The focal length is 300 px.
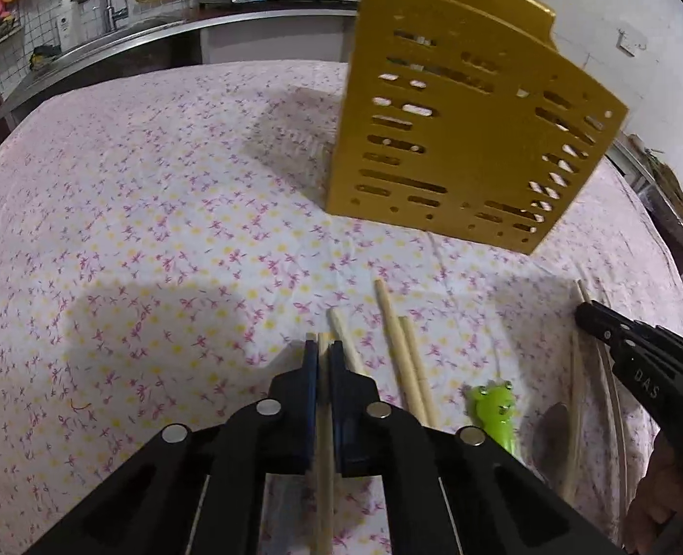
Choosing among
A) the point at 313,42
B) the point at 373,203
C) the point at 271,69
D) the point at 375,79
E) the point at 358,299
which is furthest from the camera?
the point at 313,42

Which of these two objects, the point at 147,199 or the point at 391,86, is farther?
the point at 147,199

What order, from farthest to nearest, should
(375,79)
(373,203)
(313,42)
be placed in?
(313,42)
(373,203)
(375,79)

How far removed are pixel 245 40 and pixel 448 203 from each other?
91.8cm

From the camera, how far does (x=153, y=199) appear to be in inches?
6.27

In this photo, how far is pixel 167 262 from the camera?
13.9 centimetres

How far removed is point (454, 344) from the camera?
0.143m

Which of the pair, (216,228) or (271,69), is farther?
(271,69)

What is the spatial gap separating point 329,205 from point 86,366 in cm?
15.9

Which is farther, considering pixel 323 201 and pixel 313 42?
pixel 313 42

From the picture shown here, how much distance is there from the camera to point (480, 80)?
101mm

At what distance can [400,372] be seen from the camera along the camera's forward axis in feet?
0.430

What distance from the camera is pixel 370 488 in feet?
0.334

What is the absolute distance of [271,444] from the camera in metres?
0.065

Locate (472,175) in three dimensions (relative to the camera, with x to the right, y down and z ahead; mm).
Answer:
(70, -54, 144)

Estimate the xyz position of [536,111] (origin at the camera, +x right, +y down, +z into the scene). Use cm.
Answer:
(9.6, -8.0, 10.7)

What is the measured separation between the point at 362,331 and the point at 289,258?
5.3 cm

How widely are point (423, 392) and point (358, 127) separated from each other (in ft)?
0.410

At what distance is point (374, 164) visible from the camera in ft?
0.480

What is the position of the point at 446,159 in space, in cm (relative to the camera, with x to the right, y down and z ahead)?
(5.4, -6.0, 13.9)

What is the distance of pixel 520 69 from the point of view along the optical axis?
0.091 m

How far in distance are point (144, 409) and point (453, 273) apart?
0.174 m

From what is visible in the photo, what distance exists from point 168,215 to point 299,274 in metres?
0.089
